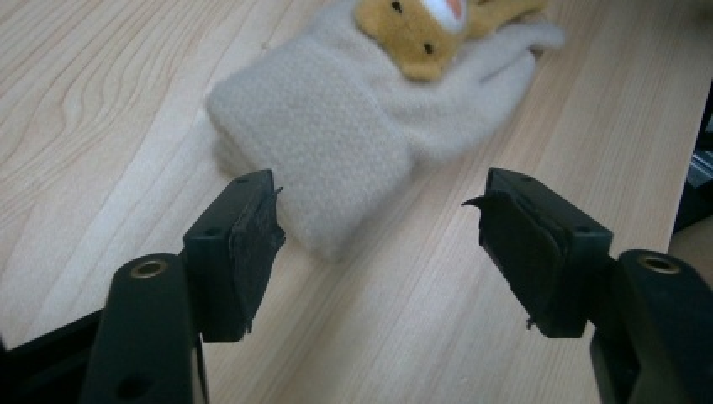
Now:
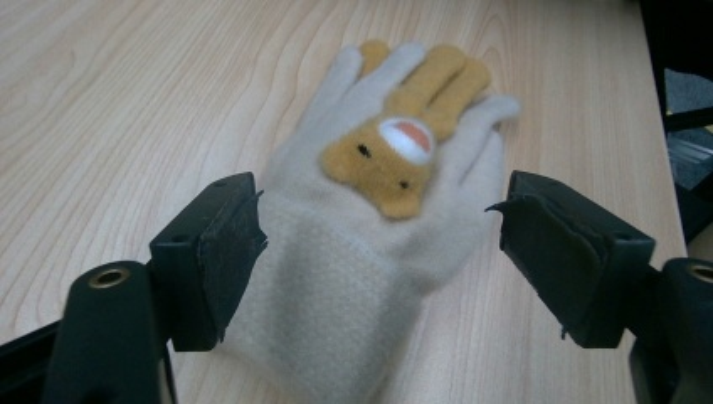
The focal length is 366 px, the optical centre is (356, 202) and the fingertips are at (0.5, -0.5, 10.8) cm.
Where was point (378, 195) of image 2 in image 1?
[402, 55]
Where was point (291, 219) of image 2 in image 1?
[316, 60]
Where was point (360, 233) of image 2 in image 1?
[375, 88]
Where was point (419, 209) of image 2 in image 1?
[438, 78]
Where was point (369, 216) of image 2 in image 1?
[387, 73]
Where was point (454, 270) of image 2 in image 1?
[450, 154]
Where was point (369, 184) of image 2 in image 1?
[395, 41]
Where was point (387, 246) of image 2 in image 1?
[395, 108]
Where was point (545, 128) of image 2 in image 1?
[584, 71]
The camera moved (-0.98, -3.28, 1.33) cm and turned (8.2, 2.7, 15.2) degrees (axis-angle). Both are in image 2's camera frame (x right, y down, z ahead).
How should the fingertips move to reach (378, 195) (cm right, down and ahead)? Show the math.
Same point in image 1: (402, 55)
Lens distortion: small
With the camera's turn undone = (402, 55) rotated by (-8.2, -2.7, -15.2) degrees = (352, 108)
Disparity in y = 108 - 195 = -87 px
Pixels from centre = 108 - 202 = -94 px
Depth = (focal length × move down - pixels from centre × move ahead) / disparity = (366 × (-3.28) - (-94) × 1.33) / (-87) = (-1200.48 - (-125.02)) / (-87) = -1075.46 / (-87) = 12.4 cm
Right of the camera = (x - centre x) × depth / focal length = (378 - 356) × 12.4 / 366 = 0.7 cm
Down from the camera = (y - centre y) × depth / focal length = (195 - 202) × 12.4 / 366 = -0.2 cm
Offset = (right, down, depth) - fingertips = (0.7, -0.2, 12.4) - (0.5, -0.5, 10.8) = (0.2, 0.3, 1.6) cm
Would the fingertips close on that exact spot? maybe
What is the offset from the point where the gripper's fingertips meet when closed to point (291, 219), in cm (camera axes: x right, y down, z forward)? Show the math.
Same point in image 1: (316, 60)
Lens distortion: small
With the camera's turn undone = (316, 60) rotated by (-8.2, -2.7, -15.2) degrees = (273, 133)
Disparity in y = 133 - 219 = -86 px
Pixels from centre = 133 - 202 = -69 px
Depth = (focal length × move down - pixels from centre × move ahead) / disparity = (366 × (-3.28) - (-69) × 1.33) / (-86) = (-1200.48 - (-91.77)) / (-86) = -1108.71 / (-86) = 12.9 cm
Right of the camera = (x - centre x) × depth / focal length = (291 - 356) × 12.9 / 366 = -2.3 cm
Down from the camera = (y - centre y) × depth / focal length = (219 - 202) × 12.9 / 366 = 0.6 cm
Offset = (right, down, depth) - fingertips = (-2.3, 0.6, 12.9) - (0.5, -0.5, 10.8) = (-2.8, 1.1, 2.1) cm
Would the fingertips close on that exact spot? no
